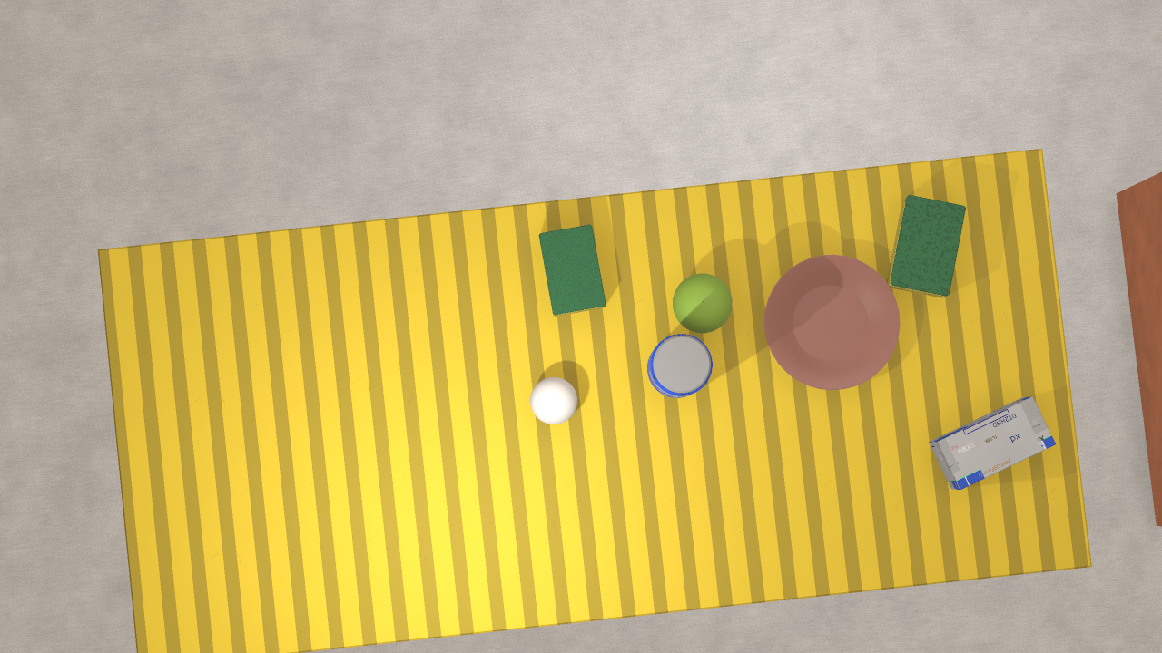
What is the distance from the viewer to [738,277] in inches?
111.91

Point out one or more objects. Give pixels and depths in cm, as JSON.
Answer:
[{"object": "sponge", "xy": [926, 246], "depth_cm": 280.5}, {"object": "plate", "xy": [832, 322], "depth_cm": 283.6}]

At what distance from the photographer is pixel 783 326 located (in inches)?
111.42

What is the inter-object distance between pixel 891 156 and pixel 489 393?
3.735 feet

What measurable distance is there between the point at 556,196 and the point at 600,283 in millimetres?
941

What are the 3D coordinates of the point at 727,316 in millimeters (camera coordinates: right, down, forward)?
(174, -12, 2794)

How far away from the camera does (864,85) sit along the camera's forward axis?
374.0 centimetres

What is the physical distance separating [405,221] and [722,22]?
106.3 cm

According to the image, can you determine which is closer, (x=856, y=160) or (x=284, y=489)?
(x=284, y=489)

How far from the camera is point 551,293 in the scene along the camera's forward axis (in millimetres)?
2803

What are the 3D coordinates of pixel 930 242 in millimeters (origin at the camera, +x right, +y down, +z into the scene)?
(418, -100, 2805)

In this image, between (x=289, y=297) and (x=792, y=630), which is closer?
(x=289, y=297)

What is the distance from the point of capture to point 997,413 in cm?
276.9

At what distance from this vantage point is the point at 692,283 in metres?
2.785

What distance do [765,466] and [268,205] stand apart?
1.204 m

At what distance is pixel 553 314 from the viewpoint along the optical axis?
9.224ft

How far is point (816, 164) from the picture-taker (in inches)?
146.98
